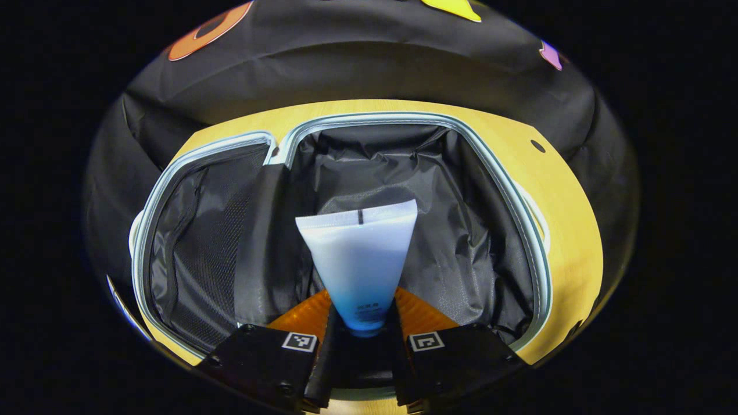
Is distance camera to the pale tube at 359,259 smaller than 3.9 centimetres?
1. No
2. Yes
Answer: 1
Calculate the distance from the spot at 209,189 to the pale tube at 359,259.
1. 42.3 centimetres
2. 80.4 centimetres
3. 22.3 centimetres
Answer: 3
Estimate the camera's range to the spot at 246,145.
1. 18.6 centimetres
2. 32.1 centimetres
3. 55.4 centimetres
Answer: 1
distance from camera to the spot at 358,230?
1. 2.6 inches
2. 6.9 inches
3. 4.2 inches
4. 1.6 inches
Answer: 1
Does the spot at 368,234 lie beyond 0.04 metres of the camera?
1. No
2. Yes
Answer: 2
